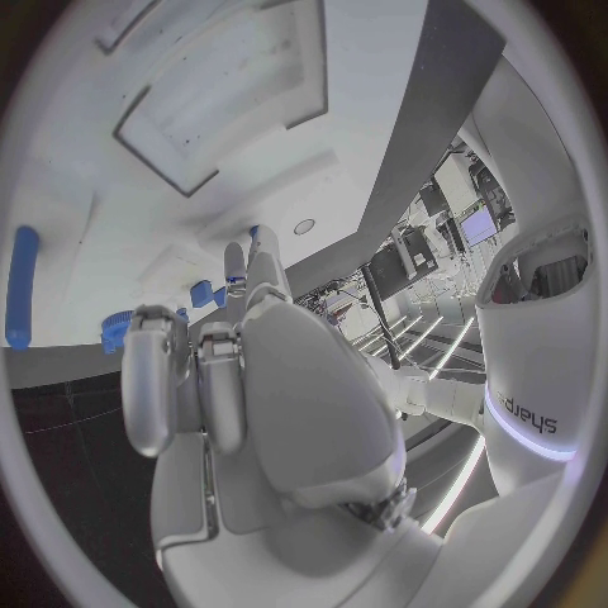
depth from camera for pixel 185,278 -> roughly 5.5 inches
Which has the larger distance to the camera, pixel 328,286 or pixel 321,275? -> pixel 328,286
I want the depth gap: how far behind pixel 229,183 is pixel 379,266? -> roughly 45.3 inches
